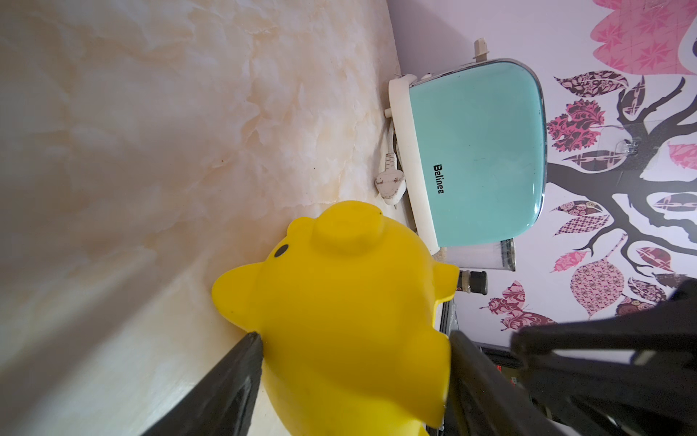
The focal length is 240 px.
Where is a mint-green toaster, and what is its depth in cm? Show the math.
Position in the image: (468, 115)
Edge pixels: (460, 67), (490, 242)
Apparent size = sqrt((490 - 460)^2 + (242 - 67)^2) = 178 px
Actual size ≈ 25.5 cm
Depth = focal length * actual size / apparent size = 240 * 25.5 / 178 = 34.4 cm
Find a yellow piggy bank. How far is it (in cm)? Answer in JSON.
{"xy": [339, 298], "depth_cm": 9.8}
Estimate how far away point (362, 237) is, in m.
0.111
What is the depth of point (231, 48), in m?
0.142
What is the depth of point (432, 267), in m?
0.129
